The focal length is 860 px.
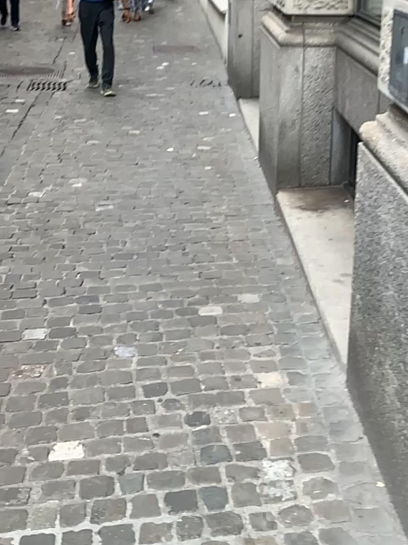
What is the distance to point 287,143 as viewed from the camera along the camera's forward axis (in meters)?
4.84

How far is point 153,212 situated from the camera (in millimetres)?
4630

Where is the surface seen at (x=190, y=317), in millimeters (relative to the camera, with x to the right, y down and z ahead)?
(-52, 174, 3426)

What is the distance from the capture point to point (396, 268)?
2.20 metres

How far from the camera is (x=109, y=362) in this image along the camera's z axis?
10.2 feet

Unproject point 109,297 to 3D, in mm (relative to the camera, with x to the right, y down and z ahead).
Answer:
(-388, 99, 3624)

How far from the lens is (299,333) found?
10.7ft

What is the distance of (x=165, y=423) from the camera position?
273cm

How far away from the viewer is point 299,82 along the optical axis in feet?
15.4

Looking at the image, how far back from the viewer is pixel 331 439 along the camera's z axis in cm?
259

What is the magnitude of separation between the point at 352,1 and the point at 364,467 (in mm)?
3027

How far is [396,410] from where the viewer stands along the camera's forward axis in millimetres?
2228

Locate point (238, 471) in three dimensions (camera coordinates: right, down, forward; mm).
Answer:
(99, 550, 2472)
